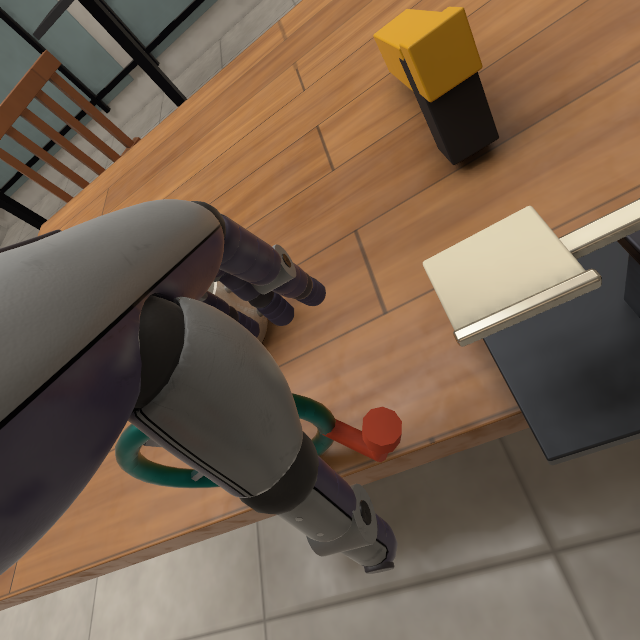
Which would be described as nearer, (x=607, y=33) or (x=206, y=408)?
(x=206, y=408)

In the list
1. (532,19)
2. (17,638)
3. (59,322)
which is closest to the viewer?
(59,322)

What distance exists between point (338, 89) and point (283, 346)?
45.9 centimetres

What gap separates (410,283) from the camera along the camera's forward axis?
391 mm

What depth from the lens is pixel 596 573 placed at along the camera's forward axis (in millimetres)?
798

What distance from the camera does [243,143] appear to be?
735 millimetres

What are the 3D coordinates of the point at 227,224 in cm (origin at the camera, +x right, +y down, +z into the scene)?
(-3.3, -3.4, 13.9)

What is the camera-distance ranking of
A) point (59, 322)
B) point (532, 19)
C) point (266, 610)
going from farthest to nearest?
point (266, 610)
point (532, 19)
point (59, 322)

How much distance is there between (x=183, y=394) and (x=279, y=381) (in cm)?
2.4

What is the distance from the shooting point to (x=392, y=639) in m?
0.930

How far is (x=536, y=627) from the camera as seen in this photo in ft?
2.653

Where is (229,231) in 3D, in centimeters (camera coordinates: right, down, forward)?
(-3.2, -3.2, 13.9)

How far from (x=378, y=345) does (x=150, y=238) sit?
30.8cm

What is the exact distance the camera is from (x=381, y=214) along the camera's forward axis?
45.7 cm

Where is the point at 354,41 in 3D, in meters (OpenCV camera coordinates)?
(0.061, -0.490, 0.683)

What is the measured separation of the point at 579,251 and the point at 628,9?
41.4 cm

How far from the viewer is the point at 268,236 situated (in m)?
0.557

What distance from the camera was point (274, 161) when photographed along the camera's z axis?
25.34 inches

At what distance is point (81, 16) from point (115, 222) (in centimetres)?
495.9

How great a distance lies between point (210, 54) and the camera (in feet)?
12.601

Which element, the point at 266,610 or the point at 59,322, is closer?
the point at 59,322

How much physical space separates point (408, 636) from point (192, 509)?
2.694ft
